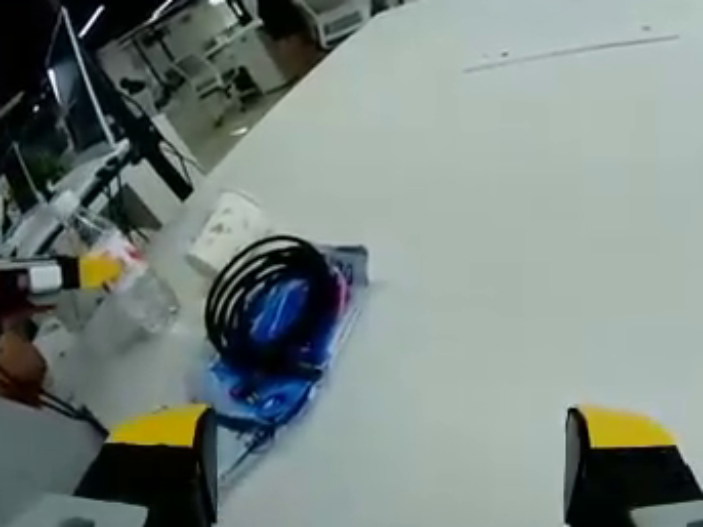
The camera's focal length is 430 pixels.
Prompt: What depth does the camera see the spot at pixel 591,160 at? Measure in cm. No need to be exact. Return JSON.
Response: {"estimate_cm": 29}

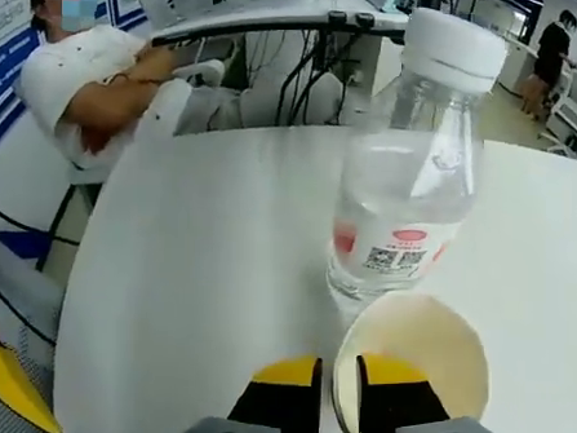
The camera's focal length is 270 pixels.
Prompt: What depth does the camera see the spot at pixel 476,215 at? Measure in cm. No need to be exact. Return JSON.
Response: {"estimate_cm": 23}

